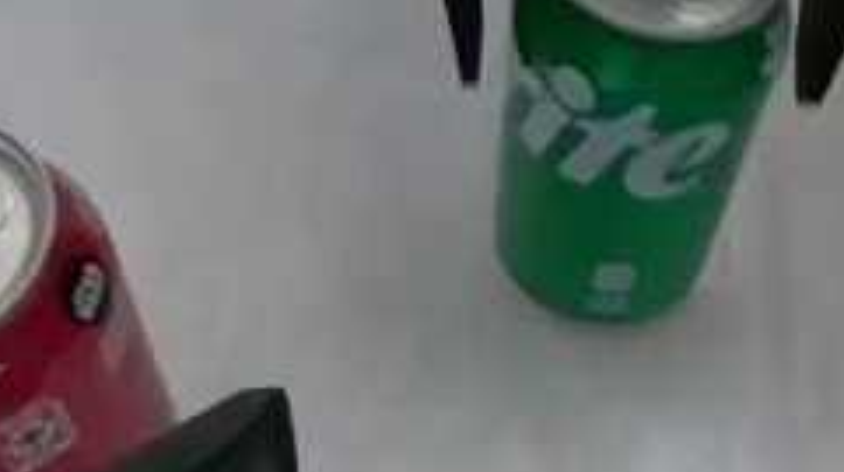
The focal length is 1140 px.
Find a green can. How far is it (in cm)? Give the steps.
Pixel: (646, 89)
Opposite edges: (507, 83), (762, 107)
Apparent span = √((762 - 507)² + (107 - 83)²) = 256 px
True span ≈ 6.1 cm
Depth = focal length × true span / apparent span = 1140 × 6.1 / 256 = 27.2 cm
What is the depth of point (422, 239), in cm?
35.7
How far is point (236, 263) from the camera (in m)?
0.345
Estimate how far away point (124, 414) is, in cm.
22.4
